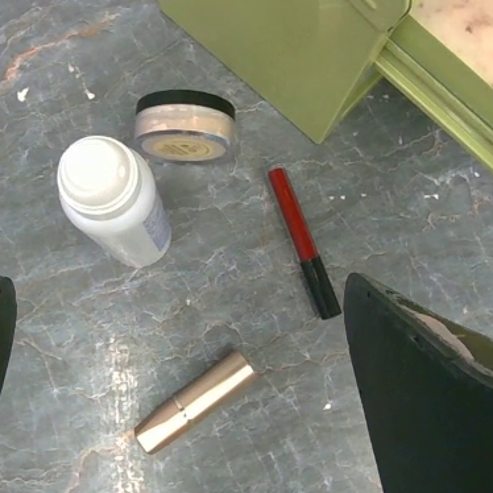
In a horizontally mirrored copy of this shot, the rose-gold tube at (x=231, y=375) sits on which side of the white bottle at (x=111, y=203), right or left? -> Left
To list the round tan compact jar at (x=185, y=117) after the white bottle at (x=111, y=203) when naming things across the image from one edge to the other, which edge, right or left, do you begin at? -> Left
